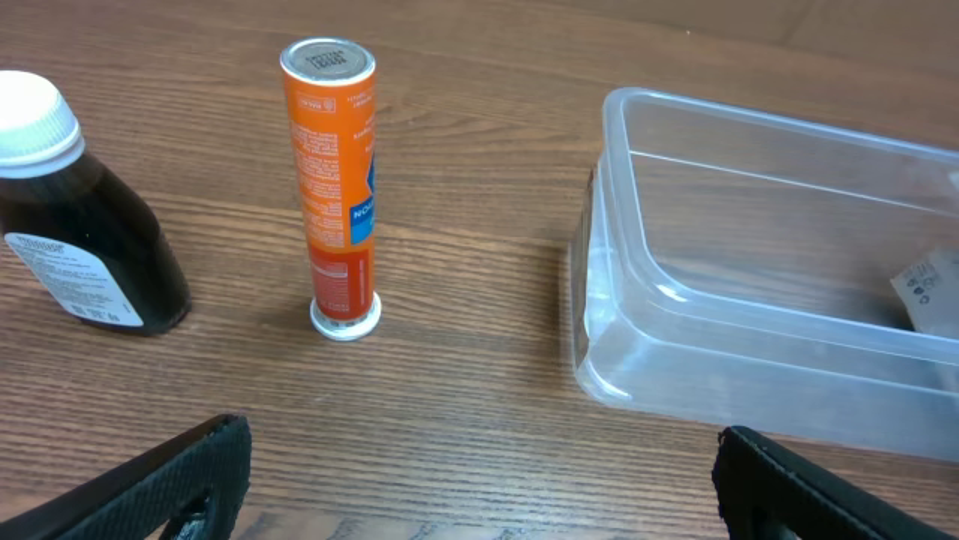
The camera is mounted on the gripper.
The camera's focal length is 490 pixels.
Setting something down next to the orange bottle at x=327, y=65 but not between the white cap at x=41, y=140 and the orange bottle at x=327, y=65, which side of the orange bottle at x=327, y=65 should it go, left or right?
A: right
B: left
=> A: right
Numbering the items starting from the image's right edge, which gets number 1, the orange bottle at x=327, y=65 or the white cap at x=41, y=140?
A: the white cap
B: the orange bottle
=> B: the orange bottle
